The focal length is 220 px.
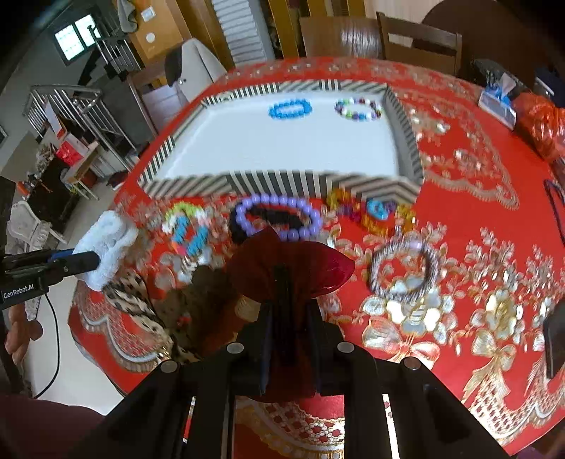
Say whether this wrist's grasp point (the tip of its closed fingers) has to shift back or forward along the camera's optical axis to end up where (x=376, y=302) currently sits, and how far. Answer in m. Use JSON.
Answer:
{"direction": "forward", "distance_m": 0.024}

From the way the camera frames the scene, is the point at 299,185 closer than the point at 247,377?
No

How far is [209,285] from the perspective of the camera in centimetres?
17.0

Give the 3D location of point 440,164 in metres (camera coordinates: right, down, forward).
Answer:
(0.189, -0.105, 0.199)

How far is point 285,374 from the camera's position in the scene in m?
0.101

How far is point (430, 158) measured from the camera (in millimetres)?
205

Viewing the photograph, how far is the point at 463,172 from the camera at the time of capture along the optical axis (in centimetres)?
18.8

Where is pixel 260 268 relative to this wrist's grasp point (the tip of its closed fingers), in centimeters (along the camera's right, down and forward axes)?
(-1.7, -2.5, 0.8)

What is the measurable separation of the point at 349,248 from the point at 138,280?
195mm

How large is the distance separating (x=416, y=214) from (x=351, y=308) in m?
0.110

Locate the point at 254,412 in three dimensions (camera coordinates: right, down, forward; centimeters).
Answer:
(-2.3, 12.3, 13.2)

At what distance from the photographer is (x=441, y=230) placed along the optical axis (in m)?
0.166

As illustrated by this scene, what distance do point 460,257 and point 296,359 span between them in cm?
16.8

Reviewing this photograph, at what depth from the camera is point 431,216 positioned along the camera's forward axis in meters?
0.174

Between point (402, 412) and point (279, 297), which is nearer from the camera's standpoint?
point (402, 412)

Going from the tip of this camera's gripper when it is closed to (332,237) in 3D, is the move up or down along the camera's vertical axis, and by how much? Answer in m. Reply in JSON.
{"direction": "up", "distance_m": 0.048}

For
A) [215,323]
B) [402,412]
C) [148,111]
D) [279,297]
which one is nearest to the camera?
[402,412]

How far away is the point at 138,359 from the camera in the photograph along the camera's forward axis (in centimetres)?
16.5

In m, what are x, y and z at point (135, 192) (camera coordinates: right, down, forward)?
(-0.245, -0.096, 0.286)

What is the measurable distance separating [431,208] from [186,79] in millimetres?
1012

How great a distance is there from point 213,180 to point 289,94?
0.735 feet

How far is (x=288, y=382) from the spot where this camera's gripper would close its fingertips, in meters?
0.044

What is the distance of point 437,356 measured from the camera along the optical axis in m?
0.123

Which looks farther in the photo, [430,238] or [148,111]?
[148,111]

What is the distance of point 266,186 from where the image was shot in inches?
7.87

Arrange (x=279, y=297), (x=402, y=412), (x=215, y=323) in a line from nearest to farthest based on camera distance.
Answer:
(x=402, y=412) → (x=279, y=297) → (x=215, y=323)

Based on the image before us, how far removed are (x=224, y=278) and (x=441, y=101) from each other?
1.597 feet
